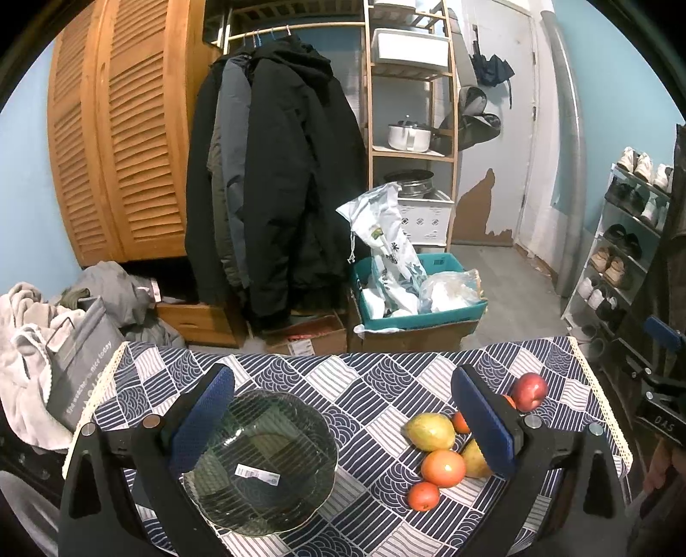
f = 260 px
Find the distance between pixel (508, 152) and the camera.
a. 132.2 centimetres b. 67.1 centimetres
a
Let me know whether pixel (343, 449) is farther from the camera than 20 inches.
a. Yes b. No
b
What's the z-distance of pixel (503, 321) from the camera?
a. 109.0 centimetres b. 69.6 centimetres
a
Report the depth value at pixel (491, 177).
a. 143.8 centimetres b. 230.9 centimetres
a
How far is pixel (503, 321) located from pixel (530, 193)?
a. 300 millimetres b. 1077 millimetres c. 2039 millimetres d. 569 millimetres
b
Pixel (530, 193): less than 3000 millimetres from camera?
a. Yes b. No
a
